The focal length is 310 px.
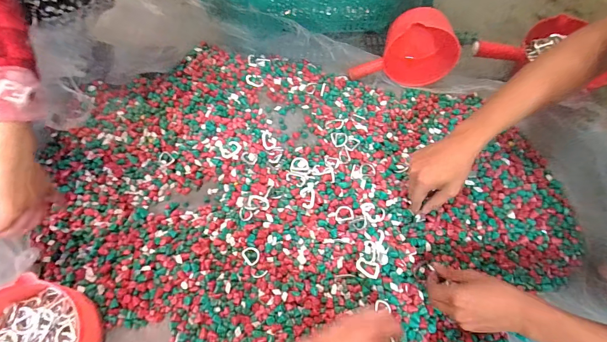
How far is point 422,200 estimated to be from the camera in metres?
0.519

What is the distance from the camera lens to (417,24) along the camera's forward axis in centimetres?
60.5

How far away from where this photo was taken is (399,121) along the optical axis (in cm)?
67.4

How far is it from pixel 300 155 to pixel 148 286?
1.191 ft

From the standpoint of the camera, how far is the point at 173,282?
21.96 inches

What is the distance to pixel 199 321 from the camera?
53.9 centimetres

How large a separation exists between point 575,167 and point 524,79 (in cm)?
29.2

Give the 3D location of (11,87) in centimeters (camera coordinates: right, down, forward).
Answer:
(-36.1, -10.4, 39.7)

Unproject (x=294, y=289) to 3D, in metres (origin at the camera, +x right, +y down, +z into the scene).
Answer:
(-0.016, 0.205, 0.550)

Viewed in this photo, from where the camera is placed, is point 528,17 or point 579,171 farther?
point 528,17

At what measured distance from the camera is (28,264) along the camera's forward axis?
538 mm

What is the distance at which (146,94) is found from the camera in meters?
0.699

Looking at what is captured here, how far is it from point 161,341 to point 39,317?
182 millimetres

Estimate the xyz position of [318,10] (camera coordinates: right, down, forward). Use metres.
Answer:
(0.034, -0.365, 0.710)

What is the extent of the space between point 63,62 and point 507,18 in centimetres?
98.3

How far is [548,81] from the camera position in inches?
18.02

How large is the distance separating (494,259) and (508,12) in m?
0.620

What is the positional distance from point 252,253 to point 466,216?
414 mm

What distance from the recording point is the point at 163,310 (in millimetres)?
549

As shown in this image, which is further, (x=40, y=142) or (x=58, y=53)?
(x=40, y=142)

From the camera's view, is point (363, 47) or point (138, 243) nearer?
point (138, 243)

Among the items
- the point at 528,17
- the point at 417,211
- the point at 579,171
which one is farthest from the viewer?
the point at 528,17

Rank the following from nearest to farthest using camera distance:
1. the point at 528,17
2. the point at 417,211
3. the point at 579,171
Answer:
the point at 417,211 < the point at 579,171 < the point at 528,17
